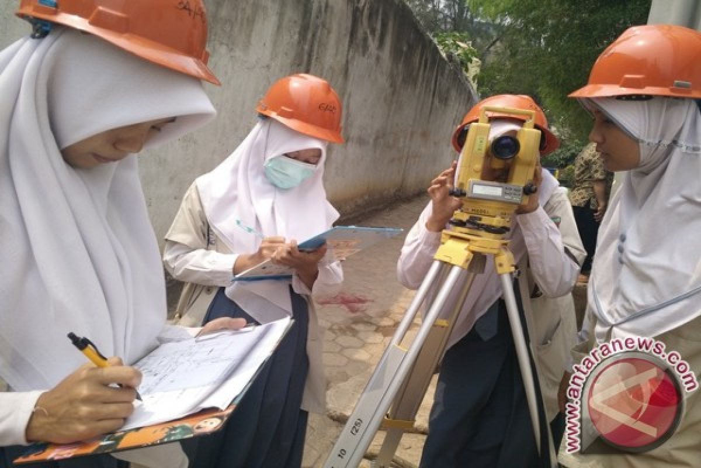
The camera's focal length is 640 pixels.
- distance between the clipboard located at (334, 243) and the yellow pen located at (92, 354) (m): 0.55
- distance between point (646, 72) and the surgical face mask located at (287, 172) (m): 0.77
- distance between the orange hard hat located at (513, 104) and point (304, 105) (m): 0.48
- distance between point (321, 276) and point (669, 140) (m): 0.74
